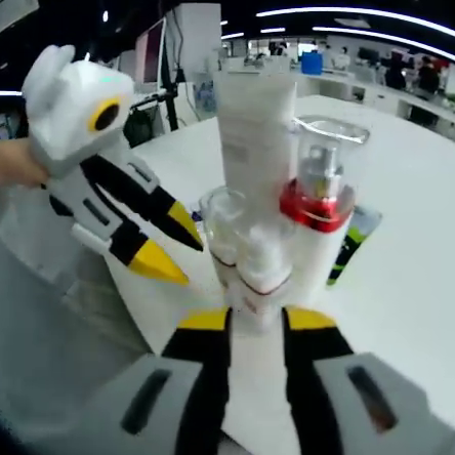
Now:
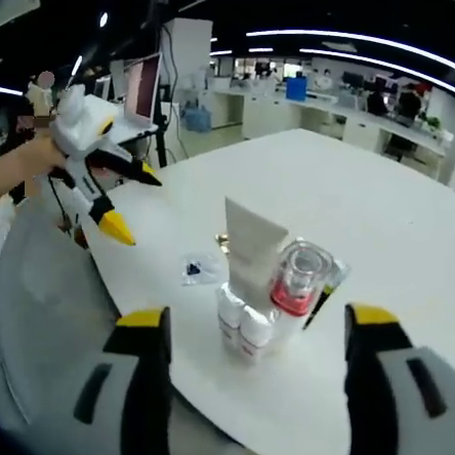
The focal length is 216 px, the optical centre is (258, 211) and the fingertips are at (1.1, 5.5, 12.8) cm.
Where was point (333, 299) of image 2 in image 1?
[363, 250]
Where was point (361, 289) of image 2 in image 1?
[396, 239]
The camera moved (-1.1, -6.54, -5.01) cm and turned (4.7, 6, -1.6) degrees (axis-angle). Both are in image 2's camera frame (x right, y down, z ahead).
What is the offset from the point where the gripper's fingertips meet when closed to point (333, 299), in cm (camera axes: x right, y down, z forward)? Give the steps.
Same point in image 1: (363, 250)
Lens distortion: too large to triangulate
Depth by eye ≈ 29.7 cm
Right of the camera ≈ 11.6 cm
Down from the camera ≈ 13.5 cm
From the fingertips = (right, down, depth) - fingertips = (11.6, 13.5, 29.7) - (1.1, 5.5, 12.8) = (10.5, 8.0, 16.9) cm
Between the fingers? no
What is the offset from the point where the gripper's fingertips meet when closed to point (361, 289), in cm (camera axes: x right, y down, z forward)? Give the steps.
Same point in image 1: (396, 239)
Lens distortion: too large to triangulate
Depth by eye ≈ 31.1 cm
Right of the camera ≈ 17.0 cm
Down from the camera ≈ 12.9 cm
From the fingertips = (right, down, depth) - fingertips = (17.0, 12.9, 31.1) - (1.1, 5.5, 12.8) = (15.9, 7.4, 18.3) cm
Between the fingers? no
